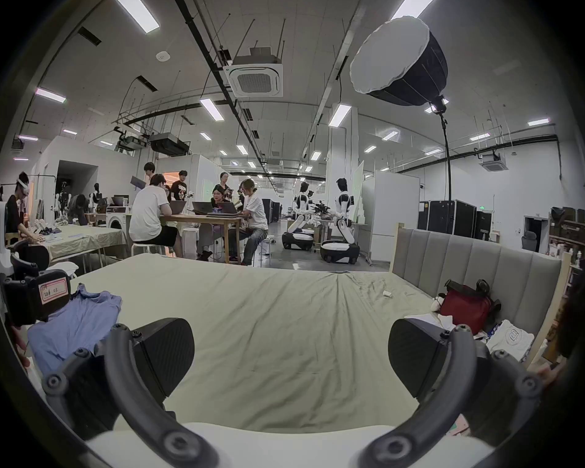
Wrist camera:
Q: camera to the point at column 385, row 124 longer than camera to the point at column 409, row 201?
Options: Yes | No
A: Yes
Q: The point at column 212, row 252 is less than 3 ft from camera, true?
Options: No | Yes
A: No
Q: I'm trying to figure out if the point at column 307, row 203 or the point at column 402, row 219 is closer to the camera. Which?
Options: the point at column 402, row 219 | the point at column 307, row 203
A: the point at column 402, row 219
